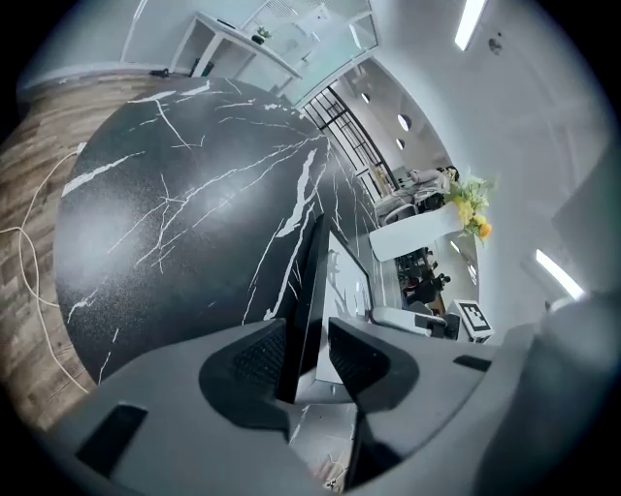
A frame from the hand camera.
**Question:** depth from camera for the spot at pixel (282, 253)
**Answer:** Approx. 0.145 m

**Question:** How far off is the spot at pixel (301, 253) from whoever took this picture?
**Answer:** Approx. 0.165 m

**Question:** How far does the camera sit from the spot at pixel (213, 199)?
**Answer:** Approx. 0.106 m

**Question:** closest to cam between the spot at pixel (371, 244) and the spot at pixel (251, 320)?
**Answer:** The spot at pixel (251, 320)

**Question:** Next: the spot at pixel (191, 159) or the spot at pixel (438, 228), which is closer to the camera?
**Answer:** The spot at pixel (191, 159)

